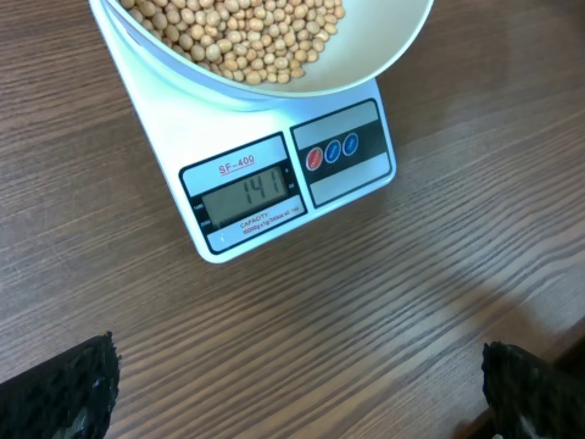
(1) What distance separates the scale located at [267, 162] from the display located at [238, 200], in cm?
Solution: 2.9 cm.
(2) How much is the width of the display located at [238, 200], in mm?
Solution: 20 mm.
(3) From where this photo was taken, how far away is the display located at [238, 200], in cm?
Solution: 24.0 cm.
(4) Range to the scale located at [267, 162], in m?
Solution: 0.244 m.
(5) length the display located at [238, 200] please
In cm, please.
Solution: 5.0 cm.
